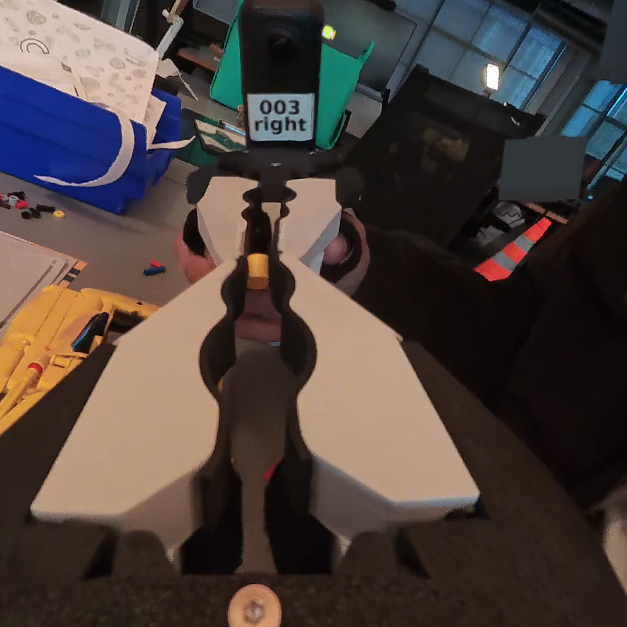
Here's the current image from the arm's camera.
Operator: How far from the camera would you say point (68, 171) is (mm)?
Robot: 426
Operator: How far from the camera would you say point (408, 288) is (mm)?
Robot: 379
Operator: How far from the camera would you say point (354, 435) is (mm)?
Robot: 77
